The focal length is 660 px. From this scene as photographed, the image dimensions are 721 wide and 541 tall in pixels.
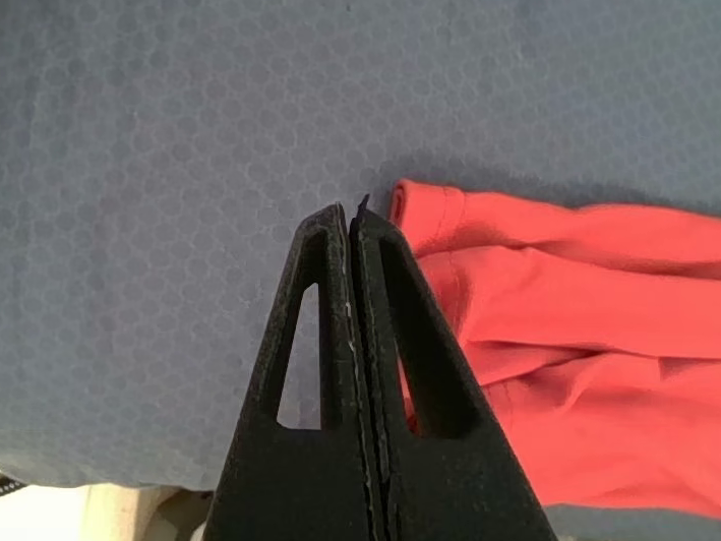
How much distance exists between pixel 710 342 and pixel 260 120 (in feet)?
0.649

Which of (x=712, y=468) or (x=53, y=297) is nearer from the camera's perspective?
(x=53, y=297)

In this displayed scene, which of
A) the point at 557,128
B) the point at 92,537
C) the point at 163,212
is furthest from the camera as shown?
the point at 92,537

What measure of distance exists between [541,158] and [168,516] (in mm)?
554

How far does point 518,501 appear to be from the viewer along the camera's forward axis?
79 mm

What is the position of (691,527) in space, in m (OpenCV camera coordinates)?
(0.160, 0.125, 0.344)

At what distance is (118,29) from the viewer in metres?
0.204

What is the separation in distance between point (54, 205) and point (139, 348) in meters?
0.056

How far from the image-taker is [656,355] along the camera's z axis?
10.69 inches

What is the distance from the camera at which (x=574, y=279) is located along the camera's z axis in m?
0.251

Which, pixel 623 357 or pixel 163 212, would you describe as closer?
pixel 163 212

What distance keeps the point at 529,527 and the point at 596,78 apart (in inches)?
9.03

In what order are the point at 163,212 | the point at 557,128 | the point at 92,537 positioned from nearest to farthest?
the point at 163,212 → the point at 557,128 → the point at 92,537

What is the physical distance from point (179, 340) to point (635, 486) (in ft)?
0.657

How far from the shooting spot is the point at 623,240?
0.268 m

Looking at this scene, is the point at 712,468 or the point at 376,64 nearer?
the point at 376,64

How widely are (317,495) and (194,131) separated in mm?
160

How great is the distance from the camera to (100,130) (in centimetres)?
20.5

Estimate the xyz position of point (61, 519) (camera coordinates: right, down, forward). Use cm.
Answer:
(-34.3, 28.5, 73.0)

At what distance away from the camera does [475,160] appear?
0.248m

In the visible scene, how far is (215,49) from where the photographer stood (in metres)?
0.212

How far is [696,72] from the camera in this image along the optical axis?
286 millimetres

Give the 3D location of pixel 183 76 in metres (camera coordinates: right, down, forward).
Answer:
(-0.058, -0.063, 0.209)
